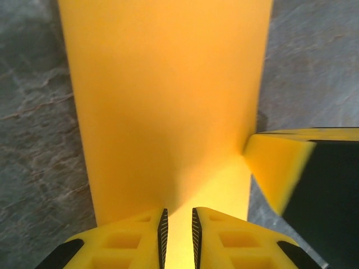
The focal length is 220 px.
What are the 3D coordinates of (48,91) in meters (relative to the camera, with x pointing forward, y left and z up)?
(0.064, 0.037, 0.013)

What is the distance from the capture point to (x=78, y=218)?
8.0 centimetres

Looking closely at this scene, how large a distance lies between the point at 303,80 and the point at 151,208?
12.2 centimetres

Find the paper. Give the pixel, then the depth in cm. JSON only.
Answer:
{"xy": [169, 101], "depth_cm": 8.3}

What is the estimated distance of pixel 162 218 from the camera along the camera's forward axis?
0.082 m

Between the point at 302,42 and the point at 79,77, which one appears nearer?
the point at 79,77

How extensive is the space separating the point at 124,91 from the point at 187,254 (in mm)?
86

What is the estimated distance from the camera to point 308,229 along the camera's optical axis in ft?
0.294

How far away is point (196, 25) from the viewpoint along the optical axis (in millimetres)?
82

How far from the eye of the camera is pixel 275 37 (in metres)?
0.113

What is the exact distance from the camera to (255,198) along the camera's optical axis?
14.7 centimetres

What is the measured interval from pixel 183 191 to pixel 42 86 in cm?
6.8

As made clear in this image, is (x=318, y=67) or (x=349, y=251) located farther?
(x=318, y=67)

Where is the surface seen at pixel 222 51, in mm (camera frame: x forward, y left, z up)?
(93, -20, 35)

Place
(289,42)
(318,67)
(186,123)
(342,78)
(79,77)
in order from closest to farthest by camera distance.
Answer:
(79,77) < (186,123) < (289,42) < (318,67) < (342,78)

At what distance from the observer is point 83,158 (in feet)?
0.247

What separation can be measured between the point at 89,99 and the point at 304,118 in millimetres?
146

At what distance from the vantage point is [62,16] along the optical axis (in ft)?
0.198
